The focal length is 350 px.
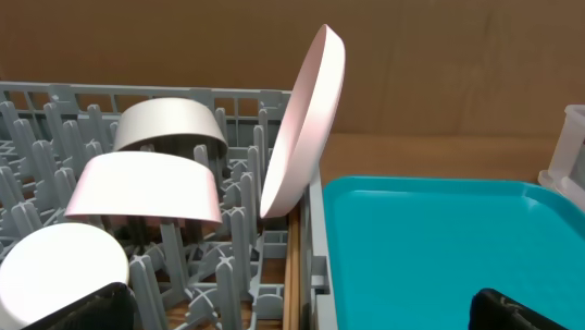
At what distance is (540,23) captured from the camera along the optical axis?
1.767ft

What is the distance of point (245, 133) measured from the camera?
503mm

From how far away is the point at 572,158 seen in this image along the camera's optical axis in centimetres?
43.1

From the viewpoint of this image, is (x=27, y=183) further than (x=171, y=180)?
Yes

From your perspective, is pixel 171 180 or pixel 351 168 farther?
pixel 351 168

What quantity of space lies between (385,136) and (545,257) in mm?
316

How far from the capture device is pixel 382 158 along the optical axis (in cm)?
54.0

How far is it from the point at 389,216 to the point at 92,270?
30.7cm

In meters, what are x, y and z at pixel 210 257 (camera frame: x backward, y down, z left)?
(-0.306, 0.080, 0.071)

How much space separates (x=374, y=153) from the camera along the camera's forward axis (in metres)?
0.554

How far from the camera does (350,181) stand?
0.447 metres

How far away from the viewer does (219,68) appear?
1.879 feet

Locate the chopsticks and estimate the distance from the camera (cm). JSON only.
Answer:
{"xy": [293, 296], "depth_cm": 25.0}

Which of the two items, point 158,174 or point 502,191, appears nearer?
point 158,174

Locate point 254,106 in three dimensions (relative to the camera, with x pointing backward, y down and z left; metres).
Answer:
(-0.491, -0.080, 0.051)

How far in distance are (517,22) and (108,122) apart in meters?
0.615

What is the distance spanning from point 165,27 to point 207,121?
27.3 cm

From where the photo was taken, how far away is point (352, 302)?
0.294 meters
